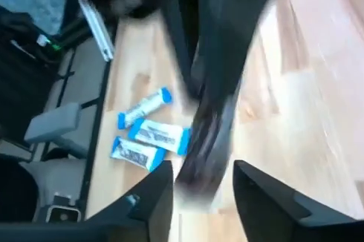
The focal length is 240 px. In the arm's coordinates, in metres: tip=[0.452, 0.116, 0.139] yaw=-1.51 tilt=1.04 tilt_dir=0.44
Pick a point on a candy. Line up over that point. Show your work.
Candy: pixel (206, 141)
Going straight down, the gripper lands at: (282, 225)
Error right in the picture ≈ 0.000 m
Error up in the picture ≈ 0.015 m
Picture right, in the arm's axes = (cos(yaw), sin(yaw)) = (cos(-1.51), sin(-1.51)) = (0.061, -0.998)
Picture up, in the arm's axes = (-sin(yaw), cos(yaw)) = (0.998, 0.061)
Move = error right · picture right + error up · picture up = 0.000 · (0.061, -0.998) + 0.015 · (0.998, 0.061) = (0.015, 0.001) m
Goal = tip + move = (0.452, 0.116) + (0.015, 0.001) = (0.467, 0.117) m
Length of the move = √(0.015² + 0.001²) = 0.015 m
Lined up before moving (within 0.02 m)? 0.015 < 0.02, so yes
